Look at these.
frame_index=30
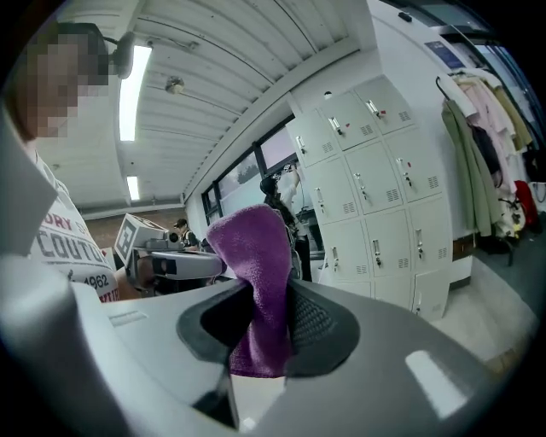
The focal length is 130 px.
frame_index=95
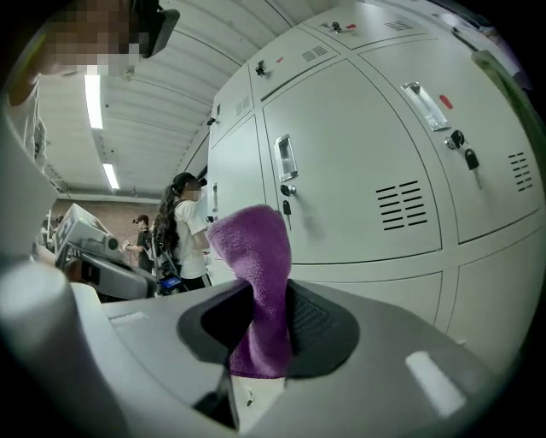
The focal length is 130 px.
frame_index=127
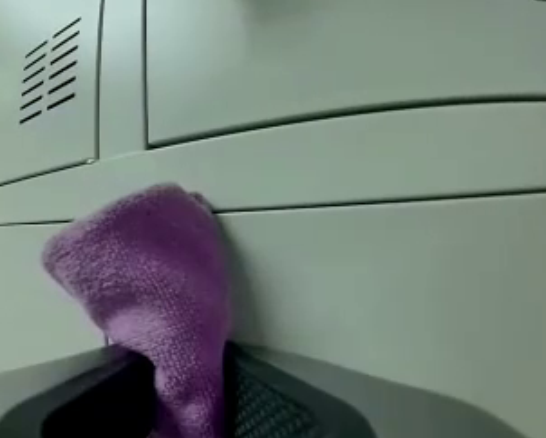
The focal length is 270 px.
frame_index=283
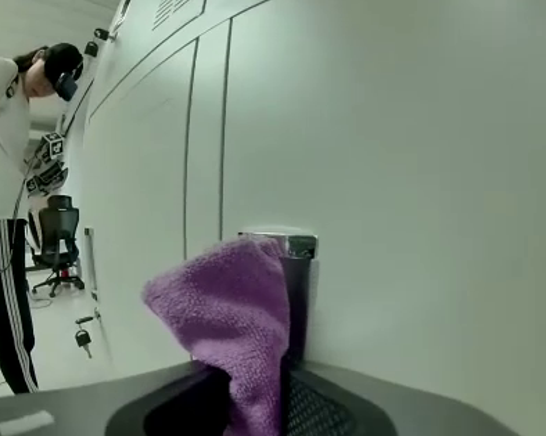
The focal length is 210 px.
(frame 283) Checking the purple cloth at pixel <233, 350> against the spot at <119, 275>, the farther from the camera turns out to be the spot at <119, 275>.
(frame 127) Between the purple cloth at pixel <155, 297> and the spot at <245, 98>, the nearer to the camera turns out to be the purple cloth at pixel <155, 297>.
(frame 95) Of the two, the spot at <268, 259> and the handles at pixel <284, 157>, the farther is the handles at pixel <284, 157>.
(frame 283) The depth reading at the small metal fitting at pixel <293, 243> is 0.1m.
